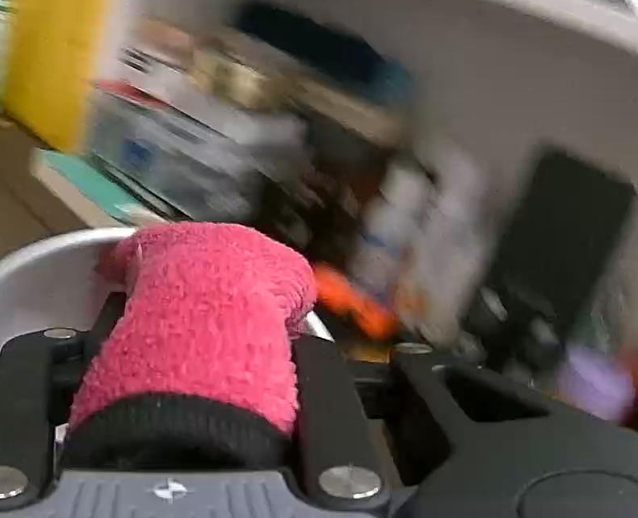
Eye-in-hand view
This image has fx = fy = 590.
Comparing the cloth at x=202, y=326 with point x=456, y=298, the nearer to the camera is the cloth at x=202, y=326.
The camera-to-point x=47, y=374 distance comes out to 8 cm.
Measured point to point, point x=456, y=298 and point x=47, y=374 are 35 cm apart.
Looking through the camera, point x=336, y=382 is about 9 cm away.
